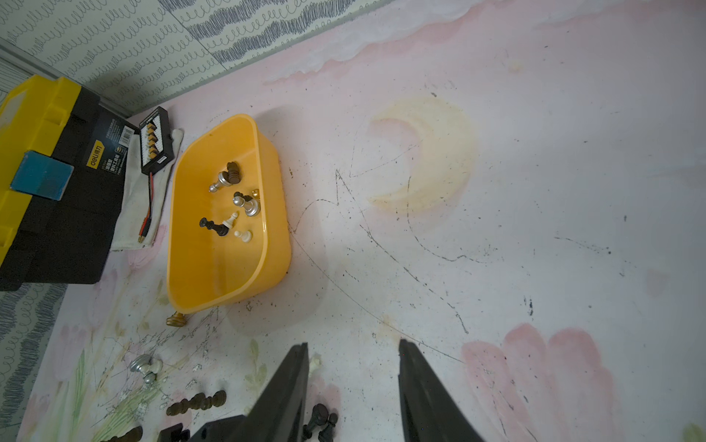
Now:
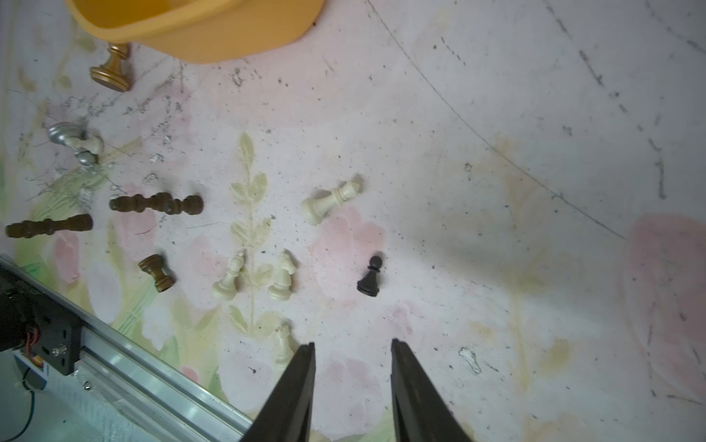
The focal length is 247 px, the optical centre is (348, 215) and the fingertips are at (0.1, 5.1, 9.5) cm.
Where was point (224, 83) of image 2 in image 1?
[241, 310]
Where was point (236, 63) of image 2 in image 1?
[248, 298]
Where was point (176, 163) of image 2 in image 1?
[210, 368]
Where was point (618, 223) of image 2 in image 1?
[454, 352]
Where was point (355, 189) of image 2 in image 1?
[316, 363]
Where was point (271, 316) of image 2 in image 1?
out of view
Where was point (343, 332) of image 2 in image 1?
out of view
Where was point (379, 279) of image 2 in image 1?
[335, 432]
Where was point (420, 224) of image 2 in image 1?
[358, 378]
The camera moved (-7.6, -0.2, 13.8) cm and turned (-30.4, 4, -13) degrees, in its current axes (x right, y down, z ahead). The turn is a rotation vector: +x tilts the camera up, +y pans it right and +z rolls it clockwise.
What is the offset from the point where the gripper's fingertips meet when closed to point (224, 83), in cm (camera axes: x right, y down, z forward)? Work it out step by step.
Match in image 1: (241, 310)
Lens distortion: small, but non-square pixels can throw off triangulation
Depth by eye ~ 19.6 cm
Right of the camera ~ -9.8 cm
Down from the camera ~ -9.8 cm
Offset = (right, down, depth) - fingertips = (-9.8, -9.8, 19.6) - (0.1, 5.1, 9.5) = (-9.9, -14.9, 10.1) cm
Between the fingers? no
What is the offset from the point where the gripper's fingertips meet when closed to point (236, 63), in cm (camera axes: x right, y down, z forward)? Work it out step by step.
Match in image 1: (248, 298)
Lens distortion: small, but non-square pixels can throw off triangulation
Depth by eye ~ 19.1 cm
Right of the camera ~ -8.7 cm
Down from the camera ~ -10.9 cm
Offset = (right, down, depth) - fingertips = (-8.7, -10.9, 19.1) - (0.1, 5.1, 9.5) = (-8.8, -16.0, 9.6) cm
Between the fingers? no
